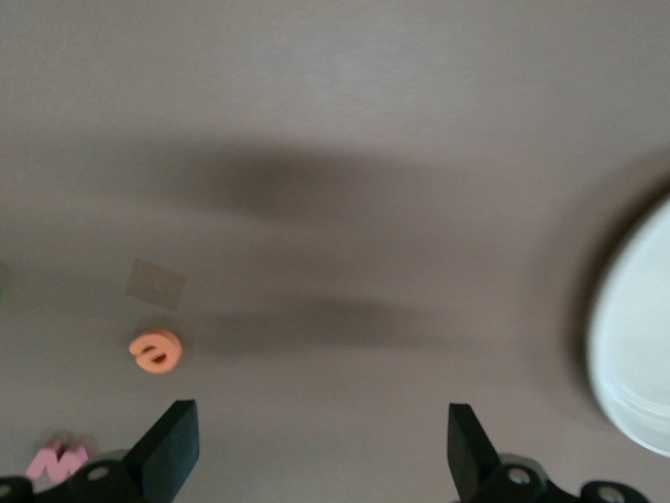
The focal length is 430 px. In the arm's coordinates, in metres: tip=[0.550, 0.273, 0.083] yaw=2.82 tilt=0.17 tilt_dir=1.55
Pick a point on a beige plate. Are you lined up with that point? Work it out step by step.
Beige plate: at (660, 353)
Spot straight below the gripper: (326, 316)
Error right in the picture: about 0.207 m
Error up in the picture: about -0.030 m
Picture right, in the arm's axes = (cos(yaw), sin(yaw)) = (cos(2.82), sin(2.82)) = (-0.949, 0.316)
Picture up, in the arm's axes = (-sin(yaw), cos(yaw)) = (-0.316, -0.949)
Move = error right * picture right + error up * picture up = 0.207 * (-0.949, 0.316) + (-0.030) * (-0.316, -0.949) = (-0.187, 0.094) m
New position = tip + move = (0.550, 0.273) + (-0.187, 0.094) = (0.363, 0.367) m
Length of the move = sqrt((-0.187)^2 + 0.094^2) = 0.209 m
Lined up (within 0.02 m)? 0.209 >= 0.02, so no
